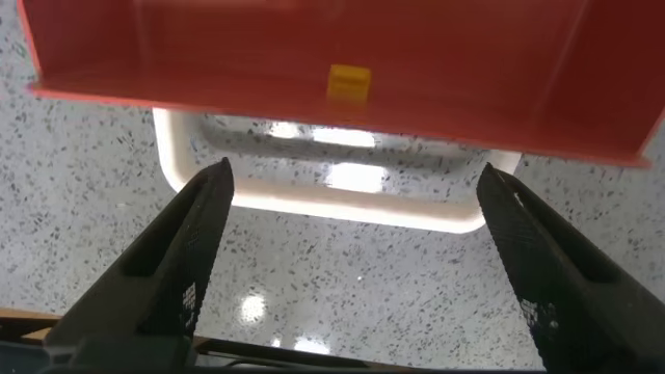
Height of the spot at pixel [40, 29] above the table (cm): 6.2
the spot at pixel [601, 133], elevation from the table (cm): 4.7
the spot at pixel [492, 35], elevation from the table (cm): 0.0
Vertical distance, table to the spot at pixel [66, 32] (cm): 5.3
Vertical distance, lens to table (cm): 16.8
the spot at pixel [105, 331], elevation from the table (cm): 12.7
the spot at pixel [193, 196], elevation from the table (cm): 8.3
